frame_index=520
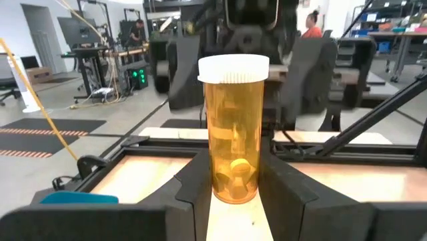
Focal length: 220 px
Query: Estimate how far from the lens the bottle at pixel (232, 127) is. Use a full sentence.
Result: The estimated depth of the bottle at pixel (232, 127) from the camera is 8.2 cm.
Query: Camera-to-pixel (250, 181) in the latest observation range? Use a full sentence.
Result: The scene depth at pixel (250, 181) in the latest observation is 9.3 cm.
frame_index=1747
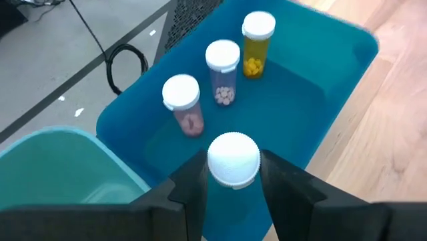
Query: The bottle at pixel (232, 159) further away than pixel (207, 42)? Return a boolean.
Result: false
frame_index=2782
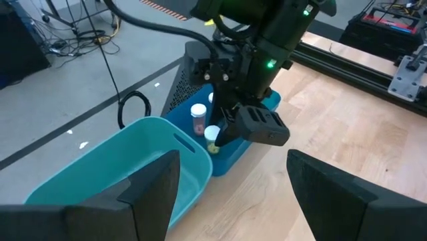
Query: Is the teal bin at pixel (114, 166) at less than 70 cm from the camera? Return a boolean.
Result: true
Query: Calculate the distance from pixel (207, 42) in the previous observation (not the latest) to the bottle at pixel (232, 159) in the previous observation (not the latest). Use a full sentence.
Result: Pixel (207, 42) in the previous observation (not the latest) and the bottle at pixel (232, 159) in the previous observation (not the latest) sit about 12.3 cm from each other.
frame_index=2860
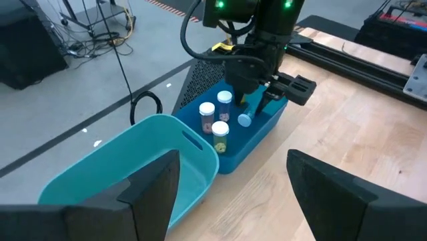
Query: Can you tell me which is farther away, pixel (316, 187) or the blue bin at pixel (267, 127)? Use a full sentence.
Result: Depth comparison of pixel (316, 187) and the blue bin at pixel (267, 127): the farther is the blue bin at pixel (267, 127).
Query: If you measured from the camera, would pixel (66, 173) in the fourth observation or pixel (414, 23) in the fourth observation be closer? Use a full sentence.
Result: Between pixel (414, 23) in the fourth observation and pixel (66, 173) in the fourth observation, the nearer to the camera turns out to be pixel (66, 173) in the fourth observation.
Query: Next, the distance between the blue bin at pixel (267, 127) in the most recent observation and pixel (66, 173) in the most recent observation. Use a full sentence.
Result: The distance separating the blue bin at pixel (267, 127) in the most recent observation and pixel (66, 173) in the most recent observation is roughly 30.6 cm.
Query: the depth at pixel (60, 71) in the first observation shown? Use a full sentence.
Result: Pixel (60, 71) in the first observation shown appears at a camera distance of 543.3 cm.
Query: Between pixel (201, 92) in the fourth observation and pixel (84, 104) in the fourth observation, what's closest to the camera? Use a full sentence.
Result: For pixel (201, 92) in the fourth observation versus pixel (84, 104) in the fourth observation, closer to the camera is pixel (201, 92) in the fourth observation.
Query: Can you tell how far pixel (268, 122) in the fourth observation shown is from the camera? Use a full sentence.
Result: From the look of it, pixel (268, 122) in the fourth observation shown is 36.0 cm from the camera.
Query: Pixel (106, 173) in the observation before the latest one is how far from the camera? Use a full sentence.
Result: Pixel (106, 173) in the observation before the latest one has a depth from the camera of 31.9 cm.
